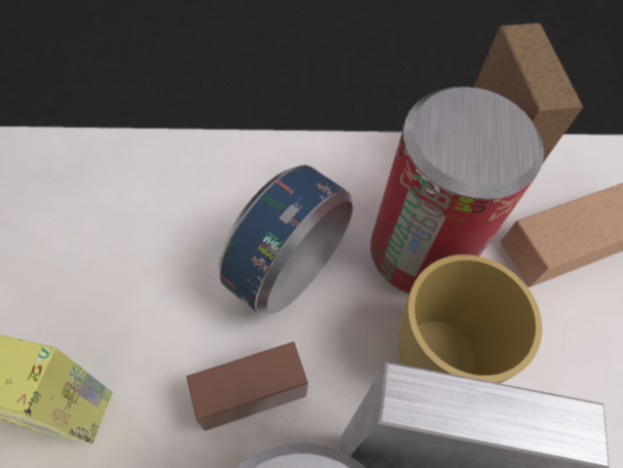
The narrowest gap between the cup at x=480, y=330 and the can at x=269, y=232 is 5.5 centimeters.
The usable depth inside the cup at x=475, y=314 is 6.9 centimeters.
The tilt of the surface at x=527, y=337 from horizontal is 88°.
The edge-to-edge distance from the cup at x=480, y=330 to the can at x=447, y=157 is 0.5 centimeters.
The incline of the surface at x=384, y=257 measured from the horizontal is 90°.
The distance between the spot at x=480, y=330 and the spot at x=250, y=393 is 13.7 centimeters.
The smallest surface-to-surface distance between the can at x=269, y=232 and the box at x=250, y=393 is 2.0 centimeters.
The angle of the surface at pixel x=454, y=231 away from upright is 0°.
